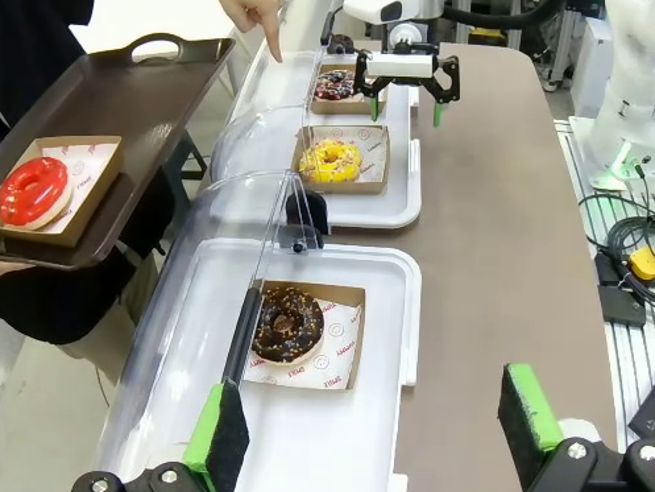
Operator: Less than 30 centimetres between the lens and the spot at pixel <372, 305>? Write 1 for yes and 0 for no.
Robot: 0
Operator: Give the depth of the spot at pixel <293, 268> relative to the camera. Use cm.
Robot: 59.8
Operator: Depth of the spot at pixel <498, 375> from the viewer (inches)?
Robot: 19.9
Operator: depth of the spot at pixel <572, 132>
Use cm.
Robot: 97.8
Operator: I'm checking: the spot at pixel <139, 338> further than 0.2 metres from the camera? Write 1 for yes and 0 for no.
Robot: 1
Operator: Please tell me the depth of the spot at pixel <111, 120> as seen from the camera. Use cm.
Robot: 49.7
